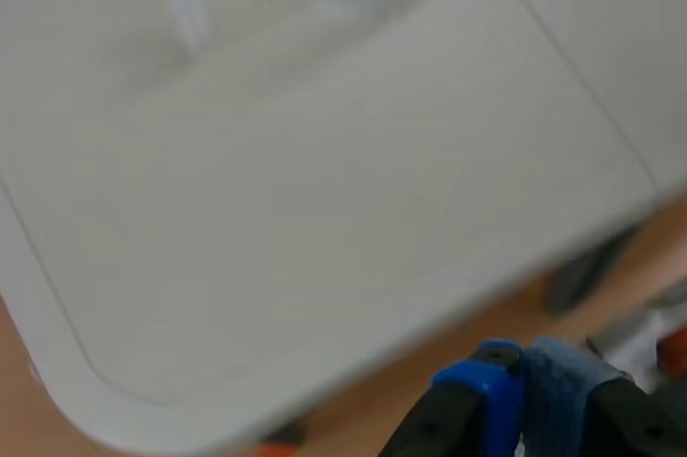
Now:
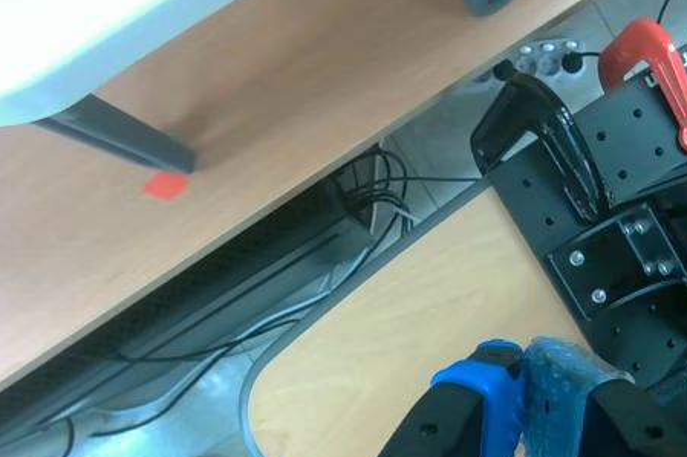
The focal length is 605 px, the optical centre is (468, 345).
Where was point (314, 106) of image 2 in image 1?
[412, 389]
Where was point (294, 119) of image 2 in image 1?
[394, 400]
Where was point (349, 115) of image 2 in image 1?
hidden
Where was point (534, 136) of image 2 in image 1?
hidden
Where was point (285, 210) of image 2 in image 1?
out of view
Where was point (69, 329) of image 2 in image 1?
out of view
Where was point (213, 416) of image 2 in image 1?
out of view
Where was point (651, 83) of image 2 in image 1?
out of view
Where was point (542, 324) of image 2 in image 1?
out of view
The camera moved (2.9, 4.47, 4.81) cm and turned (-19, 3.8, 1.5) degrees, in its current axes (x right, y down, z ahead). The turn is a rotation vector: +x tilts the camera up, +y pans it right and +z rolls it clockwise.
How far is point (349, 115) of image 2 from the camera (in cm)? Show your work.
In image 1: hidden, so can't triangulate
Estimated depth ≈ 41.6 cm
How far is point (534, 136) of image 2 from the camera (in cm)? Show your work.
In image 1: hidden, so can't triangulate
Estimated depth ≈ 42.9 cm
